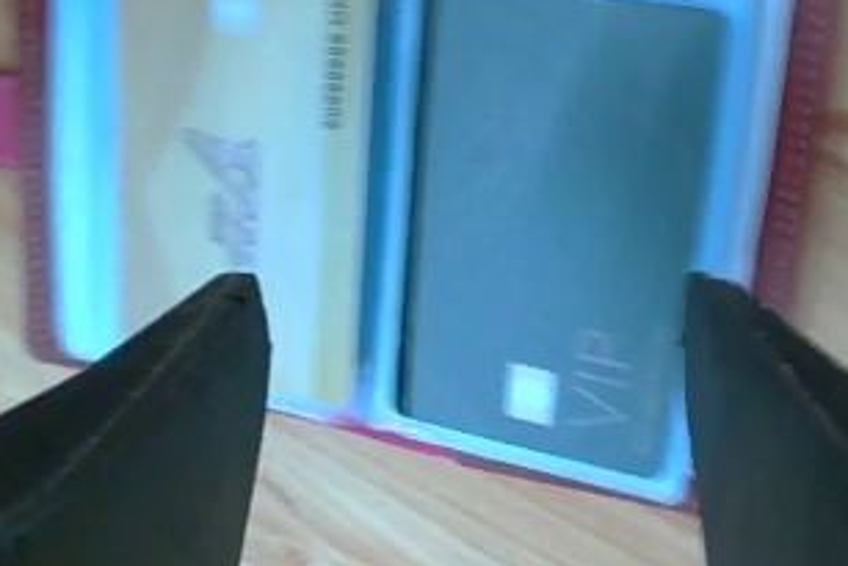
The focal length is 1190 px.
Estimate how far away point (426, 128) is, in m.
0.21
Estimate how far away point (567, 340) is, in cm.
21.4
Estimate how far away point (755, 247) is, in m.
0.20
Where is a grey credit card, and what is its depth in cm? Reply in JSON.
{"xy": [567, 75], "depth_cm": 20.3}
